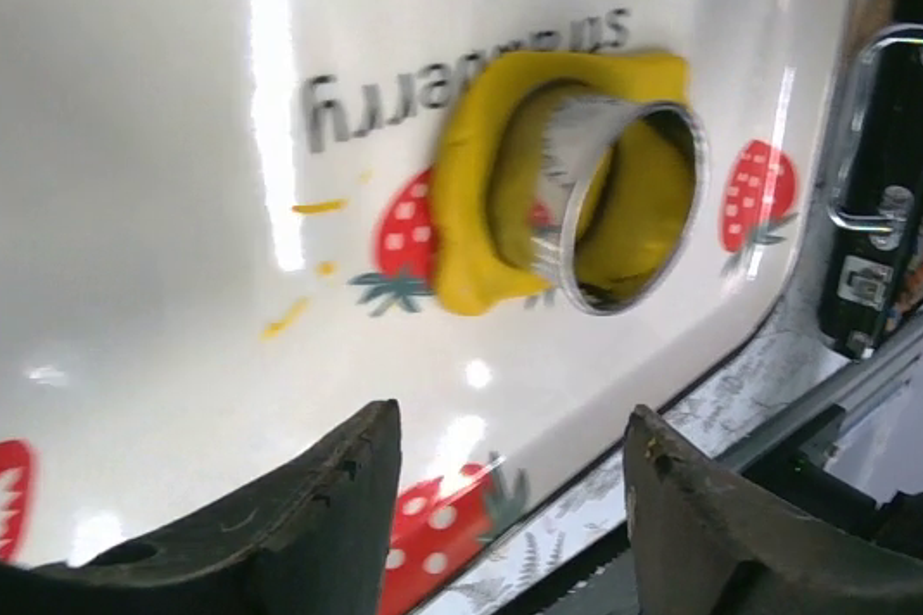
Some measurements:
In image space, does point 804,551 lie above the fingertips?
No
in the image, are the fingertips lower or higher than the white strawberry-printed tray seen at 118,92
Lower
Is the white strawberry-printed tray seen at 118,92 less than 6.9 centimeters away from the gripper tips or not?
No
